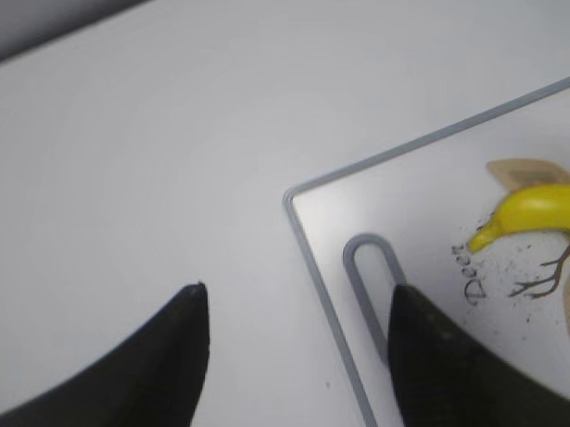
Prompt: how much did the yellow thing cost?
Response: can't tell from a photo

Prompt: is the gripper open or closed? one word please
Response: open

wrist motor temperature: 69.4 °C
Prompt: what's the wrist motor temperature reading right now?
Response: the wrist motor is reading 69.4 °c.

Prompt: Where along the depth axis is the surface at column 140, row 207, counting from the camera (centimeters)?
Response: 40.9cm

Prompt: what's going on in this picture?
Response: two dark gripper fingers are over a white surface, next to a white board with a grey border and a slot, with a yellow banana-like object on it.

